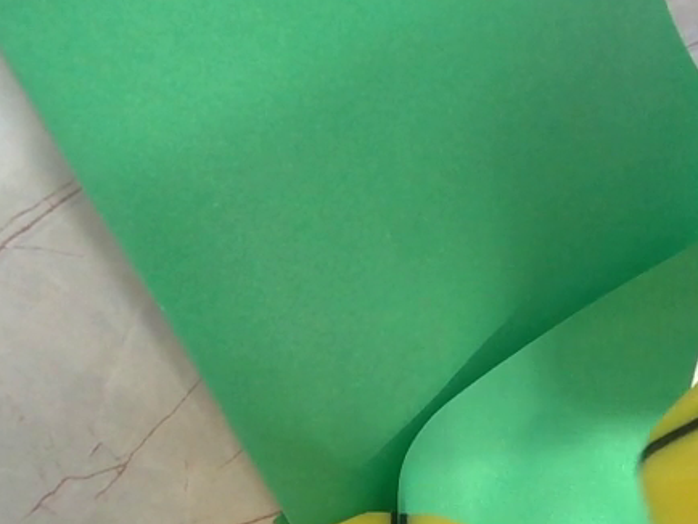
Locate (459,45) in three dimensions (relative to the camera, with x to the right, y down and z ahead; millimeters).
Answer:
(16, -31, 93)

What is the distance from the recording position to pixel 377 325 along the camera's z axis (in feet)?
0.293

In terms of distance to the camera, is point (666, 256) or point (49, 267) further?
point (666, 256)

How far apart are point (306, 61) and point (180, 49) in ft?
0.051

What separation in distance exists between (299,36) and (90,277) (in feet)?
0.132

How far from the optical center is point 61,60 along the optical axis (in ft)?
0.248

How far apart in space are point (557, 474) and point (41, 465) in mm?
76

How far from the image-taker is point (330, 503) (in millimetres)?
88

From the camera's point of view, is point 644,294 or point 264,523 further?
point 644,294

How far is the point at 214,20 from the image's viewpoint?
8.1cm

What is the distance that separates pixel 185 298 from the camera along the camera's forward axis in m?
0.081

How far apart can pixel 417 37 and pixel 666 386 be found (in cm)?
7.4

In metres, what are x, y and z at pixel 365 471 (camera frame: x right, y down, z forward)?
(0.002, 0.030, 0.089)

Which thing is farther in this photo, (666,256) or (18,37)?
(666,256)

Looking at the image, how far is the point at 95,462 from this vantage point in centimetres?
7.8

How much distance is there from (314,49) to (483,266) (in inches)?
1.54

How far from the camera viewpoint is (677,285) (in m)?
0.110

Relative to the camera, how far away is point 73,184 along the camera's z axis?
0.077 meters

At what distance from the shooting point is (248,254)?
8.3cm

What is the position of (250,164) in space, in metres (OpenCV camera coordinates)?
(-0.012, -0.012, 0.083)

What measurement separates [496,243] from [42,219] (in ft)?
0.201
